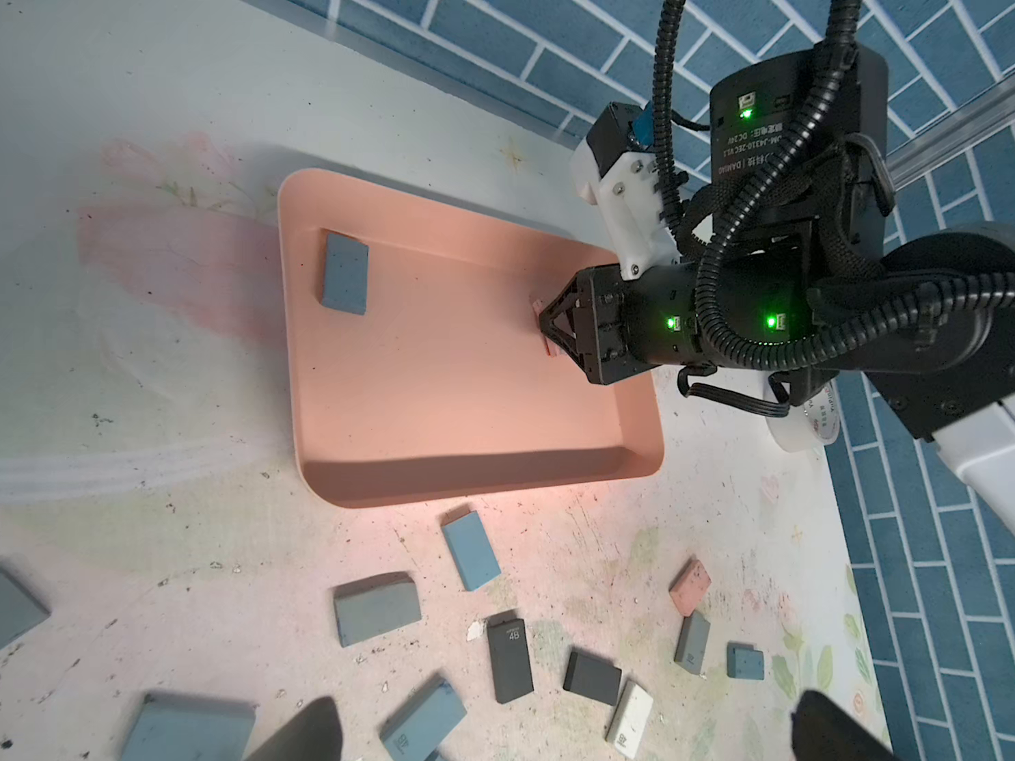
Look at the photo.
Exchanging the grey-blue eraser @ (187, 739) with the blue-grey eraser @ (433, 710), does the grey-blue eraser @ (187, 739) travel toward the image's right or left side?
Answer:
Right.
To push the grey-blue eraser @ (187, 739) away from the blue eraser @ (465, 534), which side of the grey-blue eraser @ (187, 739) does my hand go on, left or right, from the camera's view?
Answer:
Right.
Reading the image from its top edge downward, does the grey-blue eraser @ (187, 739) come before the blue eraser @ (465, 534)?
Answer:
No.
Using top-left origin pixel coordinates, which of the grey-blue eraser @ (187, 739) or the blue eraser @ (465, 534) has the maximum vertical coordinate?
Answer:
The grey-blue eraser.
